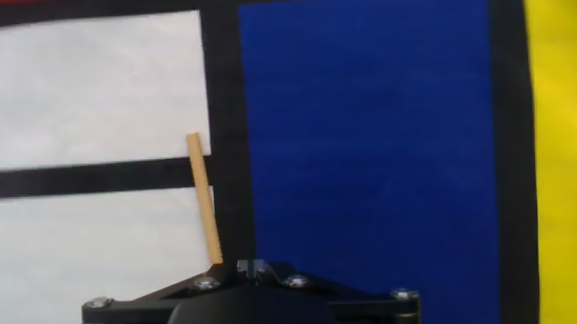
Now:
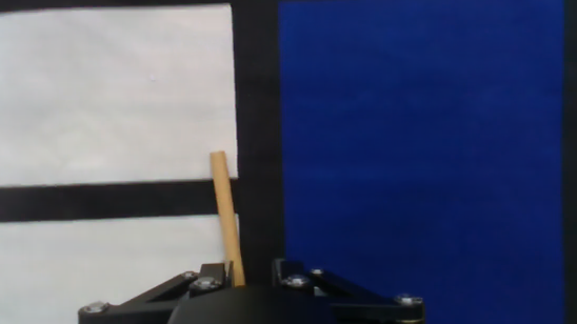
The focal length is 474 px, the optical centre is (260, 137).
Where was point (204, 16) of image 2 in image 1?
[176, 20]
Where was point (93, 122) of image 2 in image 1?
[87, 113]
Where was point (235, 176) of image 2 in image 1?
[208, 153]
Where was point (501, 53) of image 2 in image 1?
[428, 40]
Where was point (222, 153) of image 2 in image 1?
[196, 134]
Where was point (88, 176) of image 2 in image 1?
[85, 159]
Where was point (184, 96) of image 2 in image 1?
[162, 88]
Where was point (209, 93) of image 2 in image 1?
[183, 85]
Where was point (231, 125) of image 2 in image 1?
[202, 111]
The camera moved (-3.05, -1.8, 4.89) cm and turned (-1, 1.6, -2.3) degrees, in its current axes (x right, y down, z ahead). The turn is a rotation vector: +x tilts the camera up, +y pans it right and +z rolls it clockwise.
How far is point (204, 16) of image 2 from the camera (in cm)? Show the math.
Match in image 1: (176, 20)
Lens distortion: small
With the camera's turn undone = (176, 20) rotated by (1, -1.6, 2.3) degrees = (167, 7)
Shift in x = 167 - 204 = -37 px
Pixels from centre = 167 - 260 = -93 px
Depth = (focal length × move right - pixels from centre × move ahead) / shift = (474 × (-3.05) - (-93) × 4.89) / (-37) = (-1445.7 - (-454.77)) / (-37) = -990.93 / (-37) = 26.8 cm
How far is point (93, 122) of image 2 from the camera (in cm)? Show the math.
Match in image 1: (87, 113)
Lens distortion: small
With the camera's turn undone = (87, 113) rotated by (1, -1.6, 2.3) degrees = (73, 97)
Shift in y = 97 - 122 = -25 px
Pixels from centre = 97 - 137 = -40 px
Depth = (focal length × move down - pixels from centre × move ahead) / shift = (474 × (-1.8) - (-40) × 4.89) / (-25) = (-853.2 - (-195.6)) / (-25) = -657.6 / (-25) = 26.3 cm
